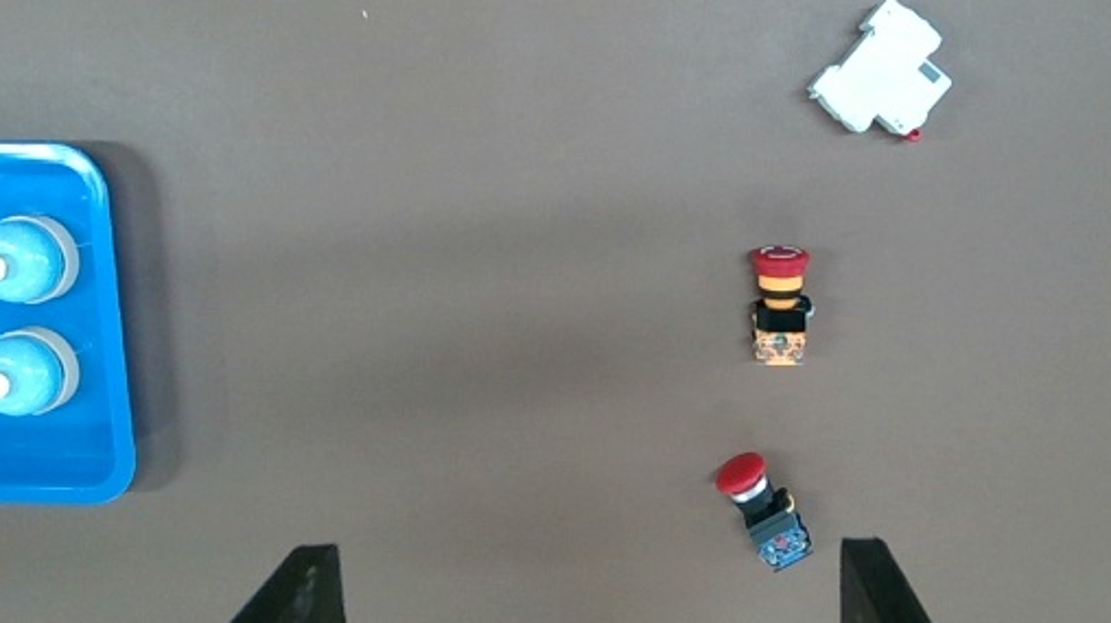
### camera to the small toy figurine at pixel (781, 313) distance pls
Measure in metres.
About 0.568m.

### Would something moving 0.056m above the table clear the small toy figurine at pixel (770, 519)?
Yes

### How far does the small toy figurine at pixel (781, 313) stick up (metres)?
It's 0.030m tall.

